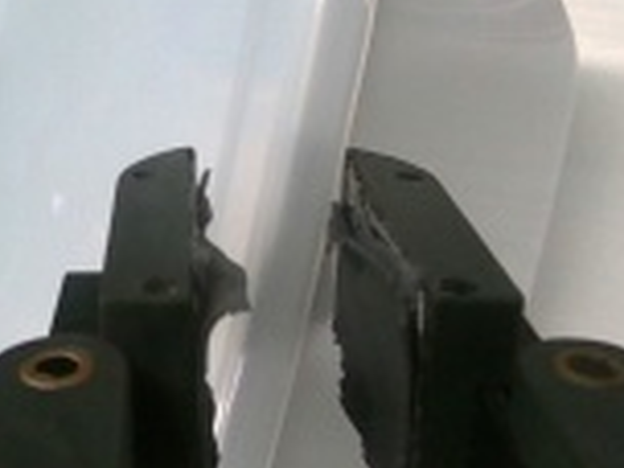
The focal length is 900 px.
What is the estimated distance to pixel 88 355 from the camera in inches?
2.66

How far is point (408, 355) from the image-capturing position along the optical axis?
0.245ft

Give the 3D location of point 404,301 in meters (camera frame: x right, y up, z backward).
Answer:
(0.007, -0.005, -0.076)

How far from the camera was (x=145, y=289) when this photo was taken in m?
0.07

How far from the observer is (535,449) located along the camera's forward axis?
0.07m

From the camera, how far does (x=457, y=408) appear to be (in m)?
0.07

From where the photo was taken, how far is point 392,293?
7.8 cm

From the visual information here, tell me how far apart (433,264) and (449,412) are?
0.01 m

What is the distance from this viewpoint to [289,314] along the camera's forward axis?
0.13 meters

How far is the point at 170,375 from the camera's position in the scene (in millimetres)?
73

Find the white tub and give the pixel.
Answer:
[149, 34]

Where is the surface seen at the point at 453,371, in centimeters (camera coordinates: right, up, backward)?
(1.1, -1.1, -7.4)
